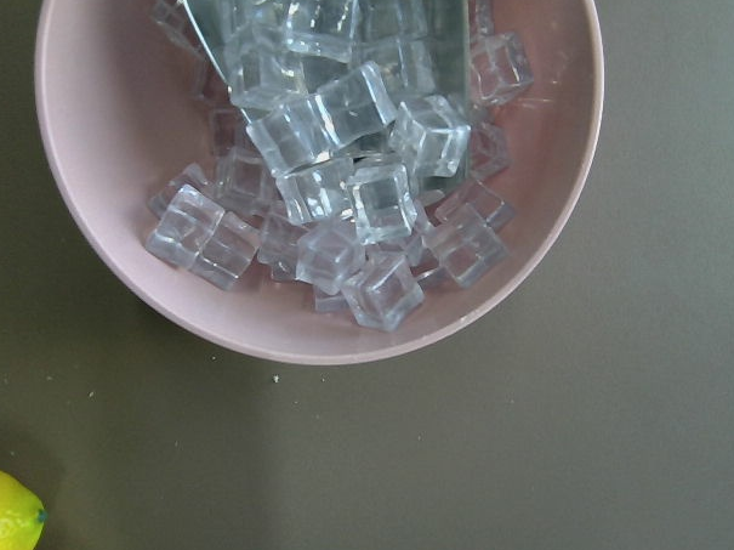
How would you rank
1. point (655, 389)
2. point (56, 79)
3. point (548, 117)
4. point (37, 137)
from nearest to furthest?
point (56, 79) → point (548, 117) → point (37, 137) → point (655, 389)

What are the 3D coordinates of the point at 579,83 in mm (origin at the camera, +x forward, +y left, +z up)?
(214, -81, 73)

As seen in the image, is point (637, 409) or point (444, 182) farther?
point (637, 409)

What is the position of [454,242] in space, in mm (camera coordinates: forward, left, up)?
(229, -36, 13)

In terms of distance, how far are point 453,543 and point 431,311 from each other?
0.541 ft

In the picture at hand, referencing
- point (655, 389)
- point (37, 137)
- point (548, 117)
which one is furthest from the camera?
point (655, 389)

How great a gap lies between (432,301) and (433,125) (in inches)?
2.79

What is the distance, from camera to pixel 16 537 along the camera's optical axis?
264mm

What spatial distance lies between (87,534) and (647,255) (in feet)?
1.127

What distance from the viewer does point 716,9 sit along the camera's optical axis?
29.9 centimetres

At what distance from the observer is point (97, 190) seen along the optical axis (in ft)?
0.699

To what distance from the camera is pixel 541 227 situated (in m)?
0.215

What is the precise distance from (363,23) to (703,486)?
1.014 ft

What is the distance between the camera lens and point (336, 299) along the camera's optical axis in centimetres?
24.2

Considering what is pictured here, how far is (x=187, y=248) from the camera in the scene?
23.0cm

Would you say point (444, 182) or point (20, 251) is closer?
point (444, 182)

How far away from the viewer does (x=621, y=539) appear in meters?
0.321

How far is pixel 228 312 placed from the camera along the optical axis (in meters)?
0.227

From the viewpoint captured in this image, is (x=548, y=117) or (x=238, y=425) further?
(x=238, y=425)

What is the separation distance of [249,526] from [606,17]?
0.336m

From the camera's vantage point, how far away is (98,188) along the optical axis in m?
0.214

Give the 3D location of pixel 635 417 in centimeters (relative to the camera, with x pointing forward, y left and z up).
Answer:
(31.6, -15.0, -7.9)

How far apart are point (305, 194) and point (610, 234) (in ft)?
0.595
